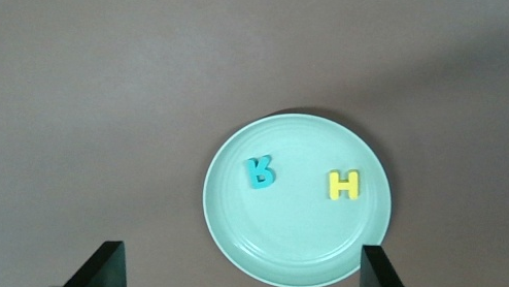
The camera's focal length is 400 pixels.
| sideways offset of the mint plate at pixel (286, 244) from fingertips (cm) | right by 3.0 |
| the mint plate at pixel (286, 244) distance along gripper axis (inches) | 11.2 |
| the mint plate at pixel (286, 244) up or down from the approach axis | down |
